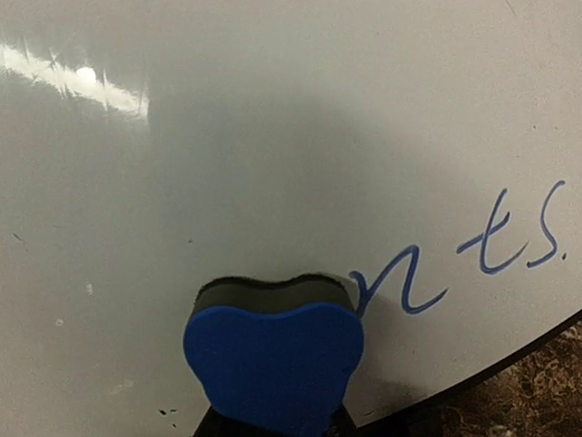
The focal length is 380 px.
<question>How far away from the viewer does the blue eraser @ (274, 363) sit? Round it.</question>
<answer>8 centimeters.</answer>
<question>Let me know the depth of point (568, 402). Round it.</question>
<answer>About 15 centimeters from the camera.</answer>
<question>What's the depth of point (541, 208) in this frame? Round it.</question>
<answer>Maybe 12 centimeters.</answer>
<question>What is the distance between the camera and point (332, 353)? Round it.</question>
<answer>Depth: 8 centimeters.</answer>
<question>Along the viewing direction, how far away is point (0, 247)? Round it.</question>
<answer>The depth is 8 centimeters.</answer>
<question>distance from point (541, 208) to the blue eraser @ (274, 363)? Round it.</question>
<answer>Looks like 11 centimeters.</answer>
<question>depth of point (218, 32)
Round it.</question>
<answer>Depth: 8 centimeters.</answer>
